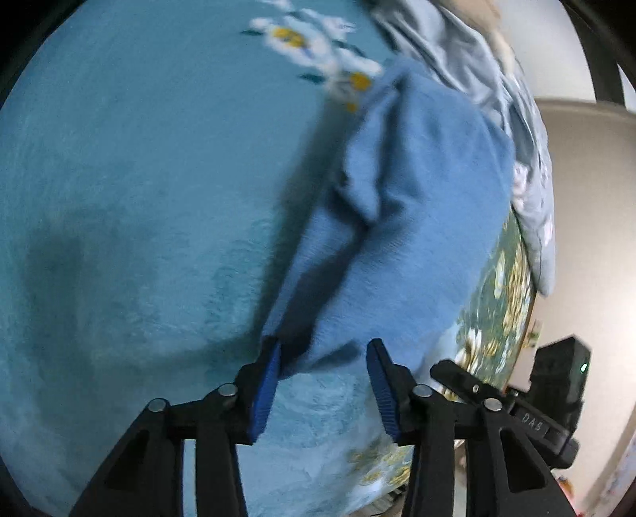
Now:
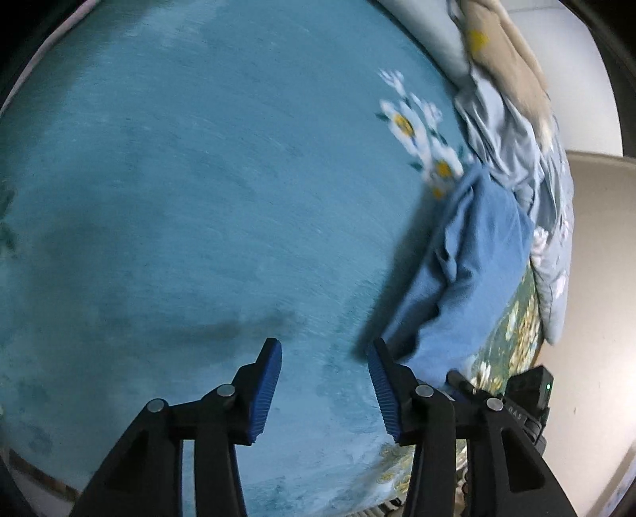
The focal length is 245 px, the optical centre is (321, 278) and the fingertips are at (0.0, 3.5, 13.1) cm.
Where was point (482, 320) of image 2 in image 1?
[450, 278]
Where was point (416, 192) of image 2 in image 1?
[315, 108]
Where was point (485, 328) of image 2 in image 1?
[459, 288]
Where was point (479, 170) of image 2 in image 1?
[406, 65]
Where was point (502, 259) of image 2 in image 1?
[466, 181]
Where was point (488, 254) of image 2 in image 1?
[437, 172]
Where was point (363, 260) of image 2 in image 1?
[229, 211]
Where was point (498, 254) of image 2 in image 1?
[458, 172]
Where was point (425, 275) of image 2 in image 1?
[322, 220]
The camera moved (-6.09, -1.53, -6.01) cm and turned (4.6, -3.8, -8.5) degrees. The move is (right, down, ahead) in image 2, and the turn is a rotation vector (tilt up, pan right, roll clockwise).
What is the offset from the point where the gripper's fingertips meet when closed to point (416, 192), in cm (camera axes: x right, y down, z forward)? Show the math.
Same point in image 1: (315, 108)
Lens distortion: too large to triangulate
Depth by eye ≈ 18.3 cm
Right of the camera ≈ 7.9 cm
Down from the camera ≈ -7.2 cm
Offset = (right, down, depth) − fingertips = (7.9, -7.2, 18.3) − (0.0, 3.5, 13.1) = (7.9, -10.7, 5.2) cm
Between the fingers? no
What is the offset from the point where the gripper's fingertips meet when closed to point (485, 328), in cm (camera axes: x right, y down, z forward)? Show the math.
Same point in image 1: (459, 288)
Lens distortion: too large to triangulate
Depth by eye ≈ 20.9 cm
Right of the camera ≈ 17.0 cm
Down from the camera ≈ 5.1 cm
Offset = (right, down, depth) − fingertips = (17.0, 5.1, 20.9) − (0.0, 3.5, 13.1) = (17.0, 1.6, 7.8) cm
Between the fingers? no
